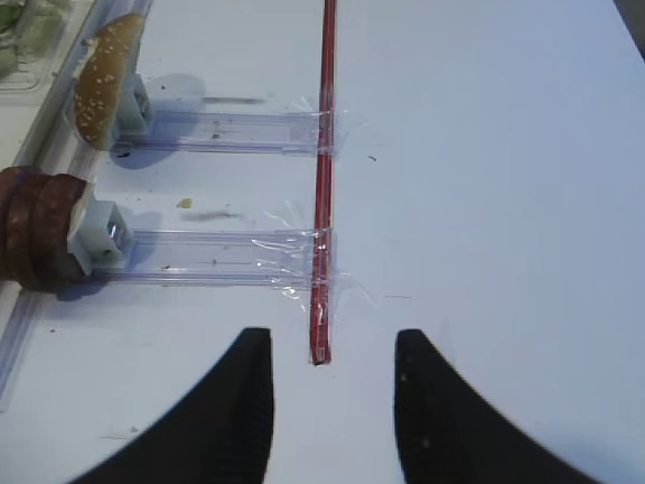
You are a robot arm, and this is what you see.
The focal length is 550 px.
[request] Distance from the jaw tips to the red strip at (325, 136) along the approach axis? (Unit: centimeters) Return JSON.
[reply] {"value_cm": 29.8}
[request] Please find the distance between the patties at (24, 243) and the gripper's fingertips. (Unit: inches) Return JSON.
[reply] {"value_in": 8.8}
